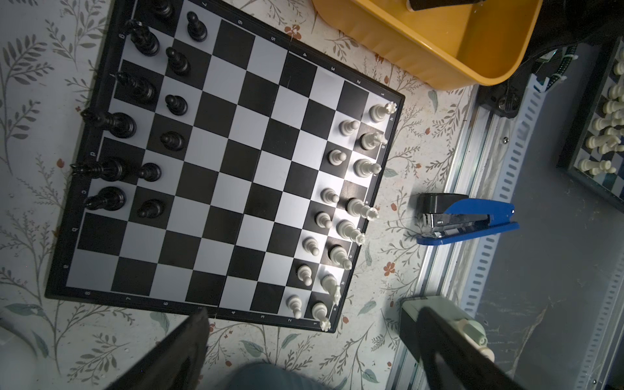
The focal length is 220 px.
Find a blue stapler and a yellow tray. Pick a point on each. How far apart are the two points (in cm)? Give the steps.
Blue stapler: pixel (460, 218), depth ~ 29.0 cm
Yellow tray: pixel (458, 46), depth ~ 28.4 cm
Offset across the image ~ 21.0 cm
Depth offset = 29.0 - 28.4 = 0.6 cm
Distance = sqrt(offset across the image**2 + depth offset**2) = sqrt(21.0**2 + 0.6**2) = 21.0 cm
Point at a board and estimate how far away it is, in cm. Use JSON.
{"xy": [217, 255], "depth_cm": 22.3}
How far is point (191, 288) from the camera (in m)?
0.22
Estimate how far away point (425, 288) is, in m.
0.32
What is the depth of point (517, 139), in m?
0.33
